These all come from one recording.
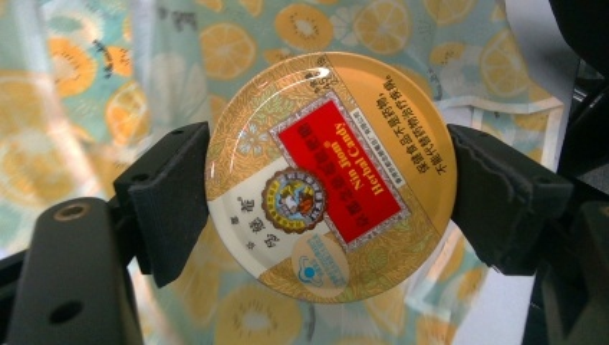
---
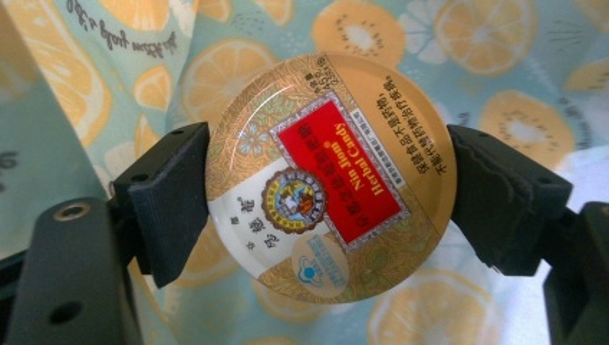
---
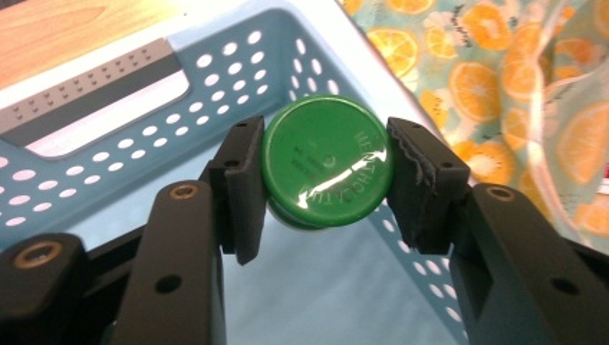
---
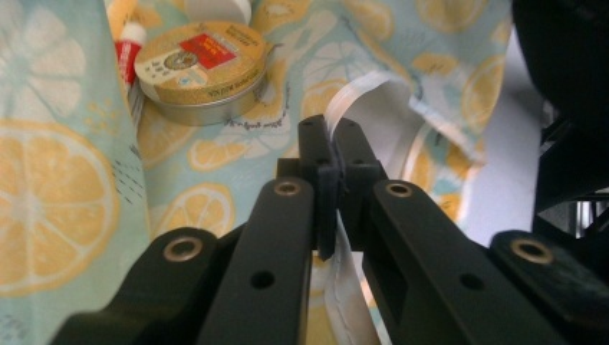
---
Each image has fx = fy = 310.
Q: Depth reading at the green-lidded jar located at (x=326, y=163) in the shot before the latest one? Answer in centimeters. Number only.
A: 8.7
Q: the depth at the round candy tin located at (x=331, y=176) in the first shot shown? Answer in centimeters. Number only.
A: 7.9
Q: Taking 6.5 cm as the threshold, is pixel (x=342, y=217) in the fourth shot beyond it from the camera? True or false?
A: true
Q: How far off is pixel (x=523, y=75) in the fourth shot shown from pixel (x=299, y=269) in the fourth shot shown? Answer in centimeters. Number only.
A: 36.0
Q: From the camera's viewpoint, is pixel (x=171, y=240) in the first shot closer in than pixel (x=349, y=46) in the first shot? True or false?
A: true
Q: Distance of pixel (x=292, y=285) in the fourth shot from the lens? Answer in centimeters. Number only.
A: 5.1
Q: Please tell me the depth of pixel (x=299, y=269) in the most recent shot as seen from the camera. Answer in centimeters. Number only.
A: 5.5
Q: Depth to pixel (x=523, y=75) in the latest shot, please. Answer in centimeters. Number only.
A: 31.3
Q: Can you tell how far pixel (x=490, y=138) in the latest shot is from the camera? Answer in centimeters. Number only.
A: 25.8
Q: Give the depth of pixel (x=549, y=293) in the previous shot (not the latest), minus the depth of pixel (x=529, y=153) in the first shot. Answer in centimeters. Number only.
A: -18.4
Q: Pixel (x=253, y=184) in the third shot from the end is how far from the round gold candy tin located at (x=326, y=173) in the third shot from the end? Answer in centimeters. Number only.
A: 1.9
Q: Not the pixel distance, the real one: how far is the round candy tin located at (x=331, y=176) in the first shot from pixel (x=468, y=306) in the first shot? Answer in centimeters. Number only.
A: 18.4
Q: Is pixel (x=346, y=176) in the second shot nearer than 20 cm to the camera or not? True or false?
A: true
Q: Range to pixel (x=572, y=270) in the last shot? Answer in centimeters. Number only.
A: 5.5
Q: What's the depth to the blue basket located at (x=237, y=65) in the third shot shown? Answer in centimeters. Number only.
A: 17.7
